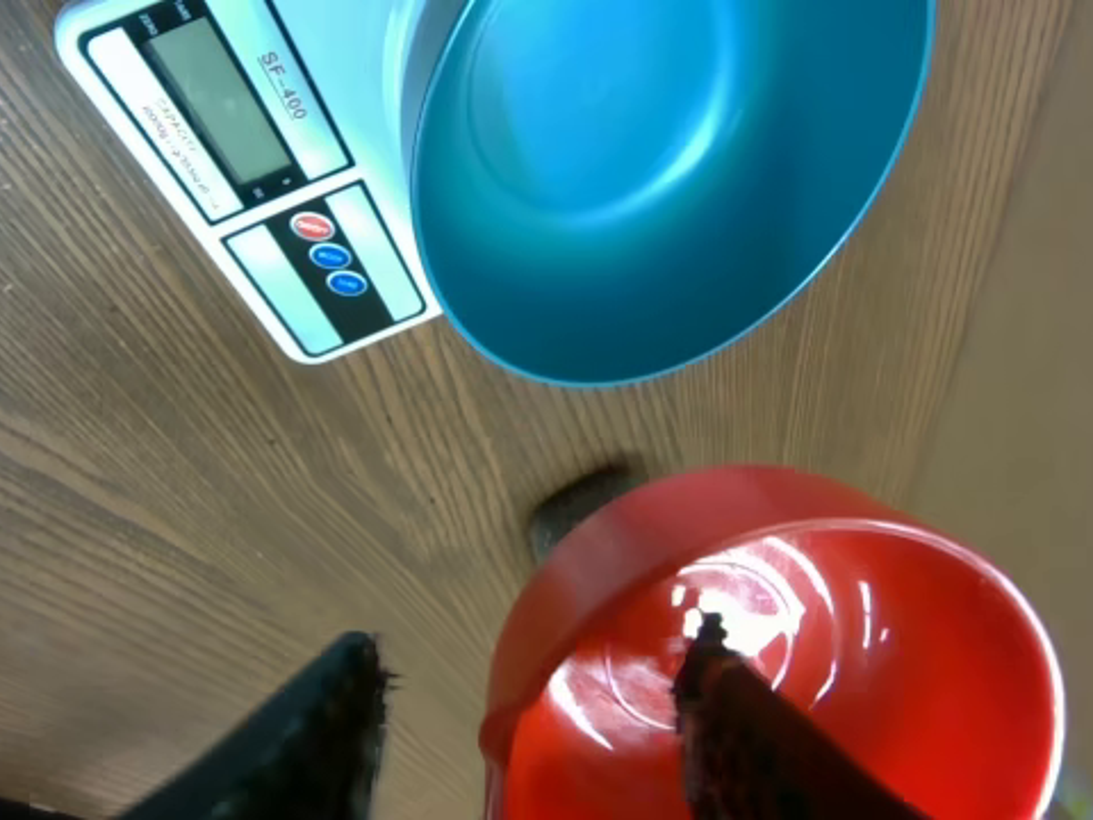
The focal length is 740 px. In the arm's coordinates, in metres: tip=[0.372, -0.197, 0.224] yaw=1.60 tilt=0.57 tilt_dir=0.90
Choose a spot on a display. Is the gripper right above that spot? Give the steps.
Display: at (187, 53)
Spot straight below the gripper: (240, 71)
Offset right in the image: about -0.013 m
Offset up in the image: about 0.006 m
Image right, in the arm's axes = (cos(yaw), sin(yaw)) = (cos(1.60), sin(1.60)) = (-0.029, 1.000)
Image up, in the arm's axes = (-sin(yaw), cos(yaw)) = (-1.000, -0.029)
Move = offset right * image right + offset up * image up = -0.013 * (-0.029, 1.000) + 0.006 * (-1.000, -0.029) = (-0.006, -0.013) m
Goal = tip + move = (0.372, -0.197) + (-0.006, -0.013) = (0.366, -0.210) m
Length of the move = sqrt((-0.006)^2 + (-0.013)^2) = 0.014 m
Lined up (within 0.02 m)? 0.014 < 0.02, so yes
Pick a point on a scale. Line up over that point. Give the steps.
Scale: at (253, 92)
Spot straight below the gripper: (240, 71)
Offset right in the image: about 0.003 m
Offset up in the image: about -0.007 m
Image right, in the arm's axes = (cos(yaw), sin(yaw)) = (cos(1.60), sin(1.60)) = (-0.029, 1.000)
Image up, in the arm's axes = (-sin(yaw), cos(yaw)) = (-1.000, -0.029)
Move = offset right * image right + offset up * image up = 0.003 * (-0.029, 1.000) + (-0.007) * (-1.000, -0.029) = (0.007, 0.003) m
Goal = tip + move = (0.372, -0.197) + (0.007, 0.003) = (0.379, -0.194) m
Length of the move = sqrt(0.007^2 + 0.003^2) = 0.008 m
Lined up already (within 0.02 m)? 0.008 < 0.02, so yes
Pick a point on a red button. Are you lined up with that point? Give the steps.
Red button: at (315, 226)
Spot straight below the gripper: (240, 71)
Offset right in the image: about 0.011 m
Offset up in the image: about -0.058 m
Image right, in the arm's axes = (cos(yaw), sin(yaw)) = (cos(1.60), sin(1.60)) = (-0.029, 1.000)
Image up, in the arm's axes = (-sin(yaw), cos(yaw)) = (-1.000, -0.029)
Move = offset right * image right + offset up * image up = 0.011 * (-0.029, 1.000) + (-0.058) * (-1.000, -0.029) = (0.058, 0.013) m
Goal = tip + move = (0.372, -0.197) + (0.058, 0.013) = (0.430, -0.184) m
Length of the move = sqrt(0.058^2 + 0.013^2) = 0.059 m
Lined up (within 0.02 m)? 0.059 >= 0.02, so no
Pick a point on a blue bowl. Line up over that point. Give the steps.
Blue bowl: at (663, 135)
Spot straight below the gripper: (240, 71)
Offset right in the image: about 0.143 m
Offset up in the image: about -0.039 m
Image right, in the arm's axes = (cos(yaw), sin(yaw)) = (cos(1.60), sin(1.60)) = (-0.029, 1.000)
Image up, in the arm's axes = (-sin(yaw), cos(yaw)) = (-1.000, -0.029)
Move = offset right * image right + offset up * image up = 0.143 * (-0.029, 1.000) + (-0.039) * (-1.000, -0.029) = (0.035, 0.144) m
Goal = tip + move = (0.372, -0.197) + (0.035, 0.144) = (0.407, -0.053) m
Length of the move = sqrt(0.035^2 + 0.144^2) = 0.148 m
Lined up already (within 0.02 m)? 0.148 >= 0.02, so no
